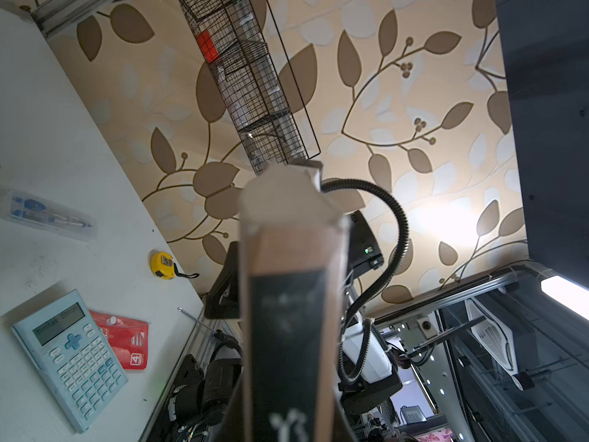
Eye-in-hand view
The spot at (x=317, y=82) lies at roughly 0.588 m from the camera.
The spot at (x=198, y=214) lies at roughly 0.690 m from the camera.
The spot at (x=179, y=382) lies at roughly 0.494 m from the camera.
The spot at (x=281, y=64) lies at roughly 0.572 m from the camera.
The spot at (x=25, y=135) lies at roughly 0.388 m from the camera.
The spot at (x=443, y=217) lies at roughly 0.694 m from the camera.
Along the camera's viewing axis, the spot at (x=379, y=122) is 0.619 m out.
